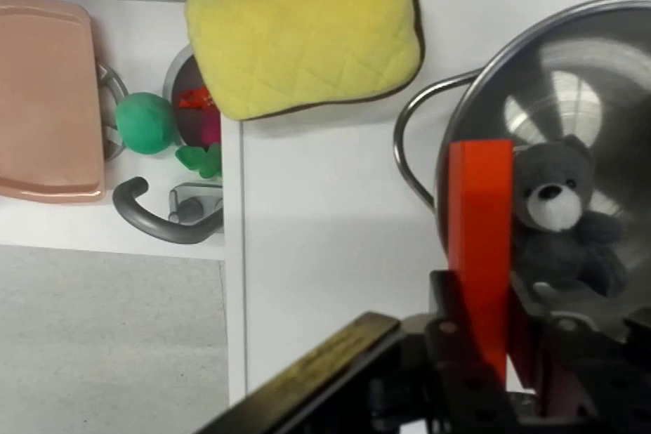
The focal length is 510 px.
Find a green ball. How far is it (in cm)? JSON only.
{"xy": [144, 114], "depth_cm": 55.4}
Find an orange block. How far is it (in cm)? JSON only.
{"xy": [481, 159], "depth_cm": 15.1}
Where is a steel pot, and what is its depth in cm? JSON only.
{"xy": [647, 76], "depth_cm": 19.1}
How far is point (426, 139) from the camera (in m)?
0.234
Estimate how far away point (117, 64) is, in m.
0.588
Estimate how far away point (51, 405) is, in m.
1.275
